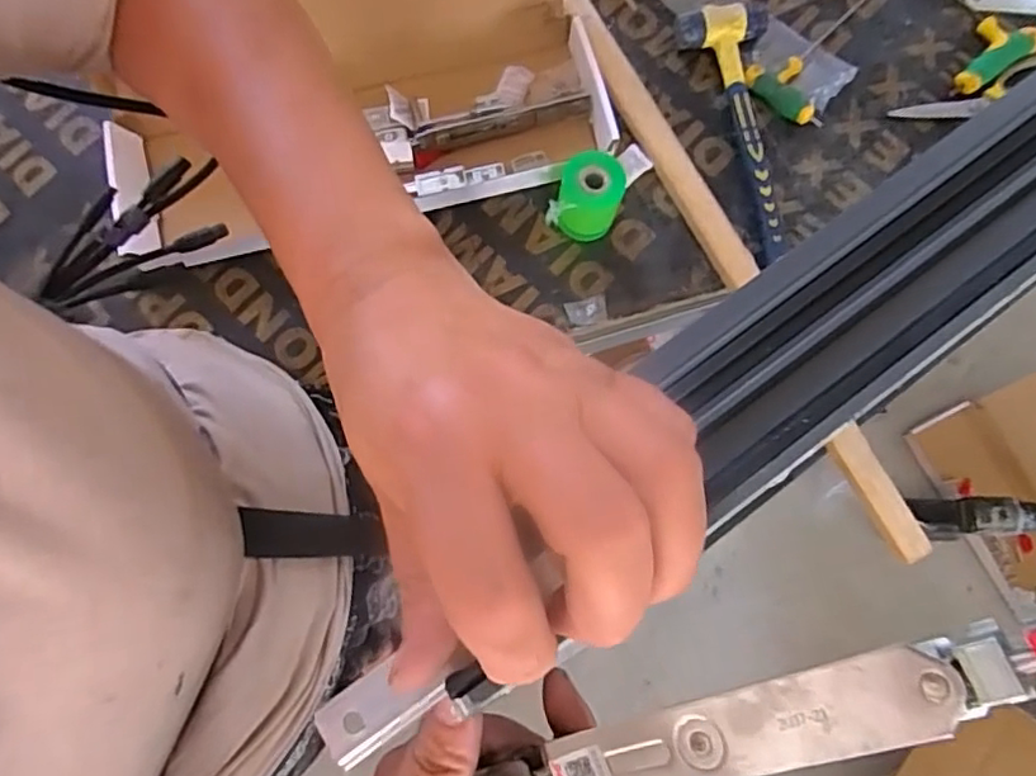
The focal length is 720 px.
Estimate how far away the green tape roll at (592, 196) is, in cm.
57.6
